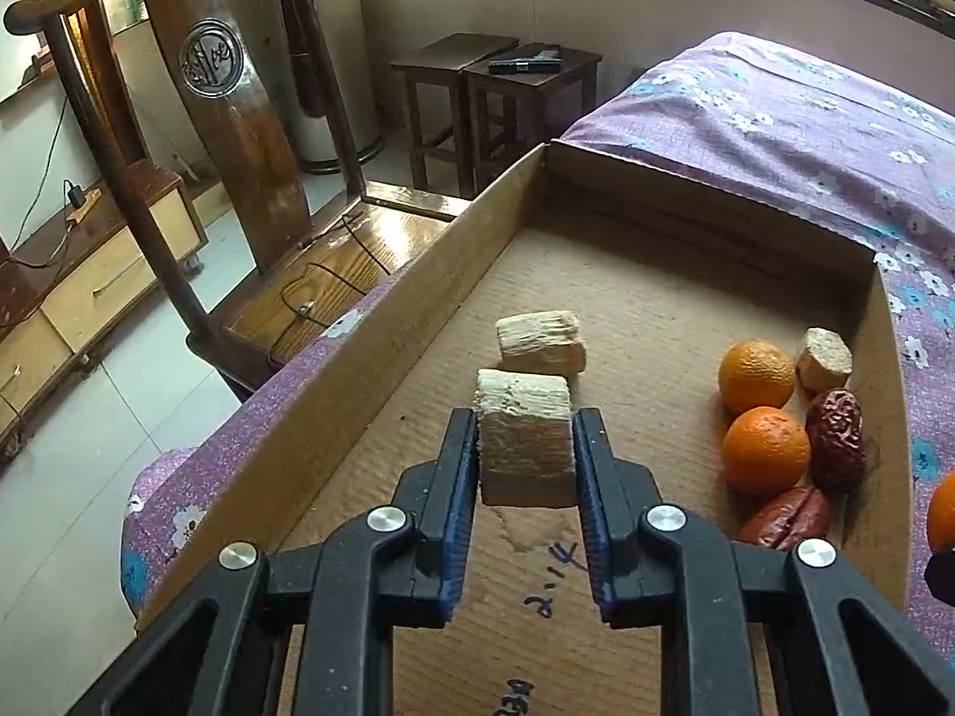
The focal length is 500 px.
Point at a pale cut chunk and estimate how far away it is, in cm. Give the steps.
Position in the image: (525, 410)
Edge pixels: (521, 373), (528, 505)
Apparent size = sqrt((528 - 521)^2 + (505 - 373)^2) = 132 px
Actual size: about 3.1 cm
Distance from the camera = focal length * actual size / apparent size = 500 * 3.1 / 132 = 11.7 cm
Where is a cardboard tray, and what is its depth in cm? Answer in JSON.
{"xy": [669, 268], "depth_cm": 25.6}
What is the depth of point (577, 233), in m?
0.273
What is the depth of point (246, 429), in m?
0.189
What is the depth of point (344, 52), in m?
1.584
